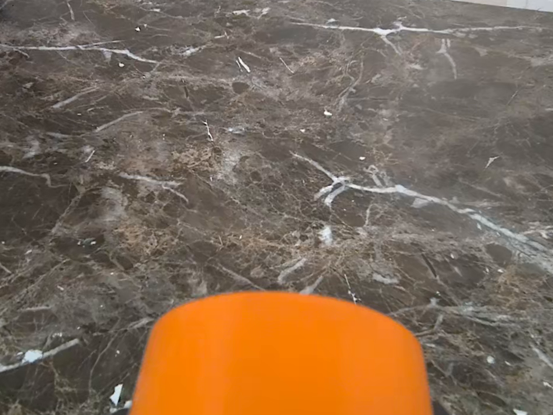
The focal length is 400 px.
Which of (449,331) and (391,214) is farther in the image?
(391,214)

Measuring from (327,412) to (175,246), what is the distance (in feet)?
0.69

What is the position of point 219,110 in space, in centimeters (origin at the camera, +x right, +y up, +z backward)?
(-5.0, 8.0, -34.5)

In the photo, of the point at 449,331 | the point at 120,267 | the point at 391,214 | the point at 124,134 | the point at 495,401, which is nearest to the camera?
the point at 495,401

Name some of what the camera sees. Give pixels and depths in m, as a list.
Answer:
- orange dome (277, 370): 0.065 m

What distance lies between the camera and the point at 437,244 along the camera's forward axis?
0.864ft

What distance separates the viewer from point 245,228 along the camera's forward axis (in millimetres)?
269

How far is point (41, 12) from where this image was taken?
444mm

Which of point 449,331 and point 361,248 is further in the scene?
point 361,248

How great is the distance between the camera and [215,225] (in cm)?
27.1

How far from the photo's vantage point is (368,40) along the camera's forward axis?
16.42 inches

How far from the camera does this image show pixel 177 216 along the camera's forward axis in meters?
0.28

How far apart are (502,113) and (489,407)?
0.796 ft

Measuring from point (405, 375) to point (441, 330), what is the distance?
0.580ft

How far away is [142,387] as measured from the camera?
0.07 metres

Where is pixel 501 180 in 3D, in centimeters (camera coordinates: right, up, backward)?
(17.1, 2.0, -30.0)

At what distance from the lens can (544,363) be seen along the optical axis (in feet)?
0.71
